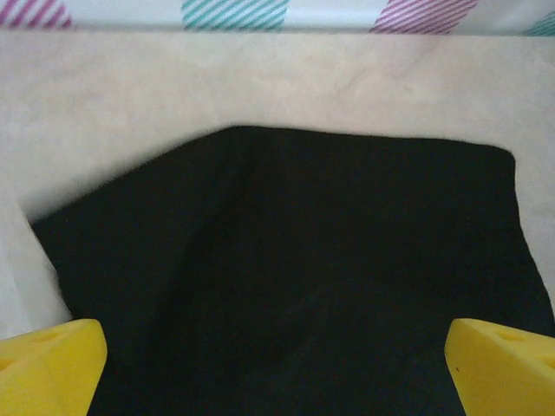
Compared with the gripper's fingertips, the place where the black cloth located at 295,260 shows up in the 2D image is higher.
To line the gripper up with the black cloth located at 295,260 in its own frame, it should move 1.8 centimeters to the right and 8.5 centimeters down.
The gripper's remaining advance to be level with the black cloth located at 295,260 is 16.1 centimeters.
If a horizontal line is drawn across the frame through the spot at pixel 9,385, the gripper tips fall above it.
